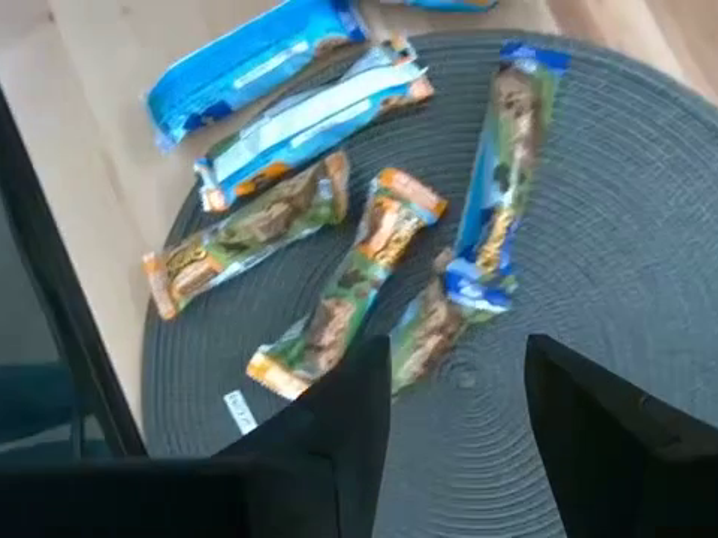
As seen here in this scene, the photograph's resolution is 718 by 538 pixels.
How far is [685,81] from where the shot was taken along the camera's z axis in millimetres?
228

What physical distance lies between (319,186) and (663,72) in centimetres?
18.7

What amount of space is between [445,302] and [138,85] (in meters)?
0.230

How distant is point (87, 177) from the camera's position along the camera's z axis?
31.7 cm

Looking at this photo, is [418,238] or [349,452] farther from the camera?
[418,238]

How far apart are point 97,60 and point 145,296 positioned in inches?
5.93

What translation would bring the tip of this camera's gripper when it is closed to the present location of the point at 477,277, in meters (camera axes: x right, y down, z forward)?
(0.035, -0.015, 0.124)

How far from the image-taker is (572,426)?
75 mm

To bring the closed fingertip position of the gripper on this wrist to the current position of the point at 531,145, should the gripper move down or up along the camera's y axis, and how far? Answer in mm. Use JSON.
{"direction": "up", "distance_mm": 78}

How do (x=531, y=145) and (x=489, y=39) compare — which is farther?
(x=489, y=39)

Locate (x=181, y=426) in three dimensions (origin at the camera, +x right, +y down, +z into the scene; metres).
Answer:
(-0.101, 0.091, 0.291)

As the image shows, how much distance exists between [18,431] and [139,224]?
0.155 meters

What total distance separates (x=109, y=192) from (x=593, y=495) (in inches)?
12.50

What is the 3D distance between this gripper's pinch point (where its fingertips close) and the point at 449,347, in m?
0.144

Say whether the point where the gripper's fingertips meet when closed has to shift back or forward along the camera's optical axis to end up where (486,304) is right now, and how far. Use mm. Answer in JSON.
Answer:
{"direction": "forward", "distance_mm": 130}

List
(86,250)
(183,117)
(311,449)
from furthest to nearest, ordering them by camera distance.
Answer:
1. (86,250)
2. (183,117)
3. (311,449)

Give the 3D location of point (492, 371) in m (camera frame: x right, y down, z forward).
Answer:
(0.072, 0.055, 0.252)

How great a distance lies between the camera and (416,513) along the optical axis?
0.832ft

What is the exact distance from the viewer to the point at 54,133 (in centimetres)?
32.5

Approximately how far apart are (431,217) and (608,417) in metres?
0.196

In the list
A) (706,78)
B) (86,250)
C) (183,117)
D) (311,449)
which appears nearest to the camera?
(311,449)

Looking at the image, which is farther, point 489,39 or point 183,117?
point 183,117

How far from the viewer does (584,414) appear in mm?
71

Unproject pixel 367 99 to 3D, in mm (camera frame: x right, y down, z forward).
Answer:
(5, -88, 253)

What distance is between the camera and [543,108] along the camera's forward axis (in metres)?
0.230

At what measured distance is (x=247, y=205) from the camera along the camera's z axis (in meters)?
0.268

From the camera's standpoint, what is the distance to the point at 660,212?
229 millimetres
